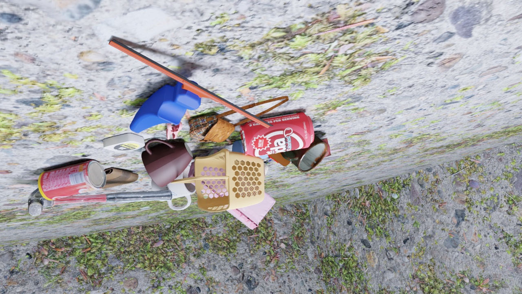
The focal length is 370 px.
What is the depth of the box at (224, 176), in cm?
110.5
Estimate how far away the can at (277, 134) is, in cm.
76.8
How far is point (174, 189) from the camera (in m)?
1.014
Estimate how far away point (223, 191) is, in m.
1.282
